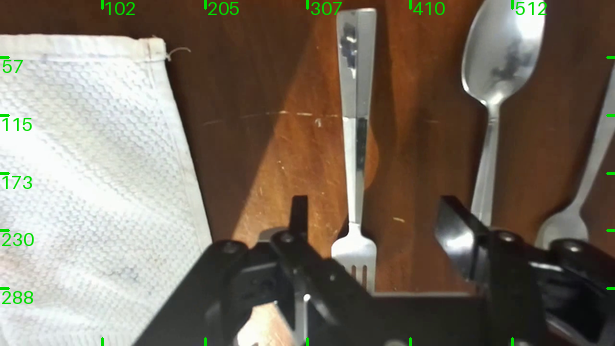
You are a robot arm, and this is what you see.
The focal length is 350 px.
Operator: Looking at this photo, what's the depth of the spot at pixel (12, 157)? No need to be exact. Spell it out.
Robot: Twenty centimetres
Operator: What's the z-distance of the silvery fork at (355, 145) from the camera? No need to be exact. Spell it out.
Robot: Nineteen centimetres
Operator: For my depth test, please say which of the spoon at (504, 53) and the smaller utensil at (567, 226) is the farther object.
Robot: The smaller utensil
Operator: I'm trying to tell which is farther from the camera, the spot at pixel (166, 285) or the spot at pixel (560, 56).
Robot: The spot at pixel (166, 285)
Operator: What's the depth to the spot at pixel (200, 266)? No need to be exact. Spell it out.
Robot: Eleven centimetres
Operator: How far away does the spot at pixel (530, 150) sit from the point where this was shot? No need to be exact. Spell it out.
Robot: Nineteen centimetres
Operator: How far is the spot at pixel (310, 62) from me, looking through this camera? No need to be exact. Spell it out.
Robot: Eighteen centimetres
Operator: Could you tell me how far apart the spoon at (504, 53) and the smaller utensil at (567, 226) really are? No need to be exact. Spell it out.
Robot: Eleven centimetres
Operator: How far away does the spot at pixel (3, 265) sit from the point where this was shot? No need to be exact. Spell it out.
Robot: Twenty-three centimetres
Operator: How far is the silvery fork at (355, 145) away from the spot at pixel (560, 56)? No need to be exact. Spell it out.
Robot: Eleven centimetres
